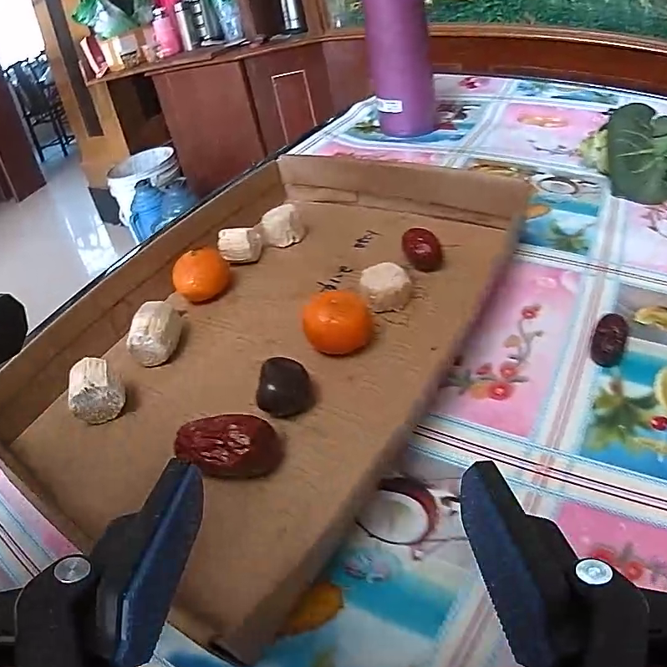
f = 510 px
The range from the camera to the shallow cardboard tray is 232 mm.
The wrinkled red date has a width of 28 mm.
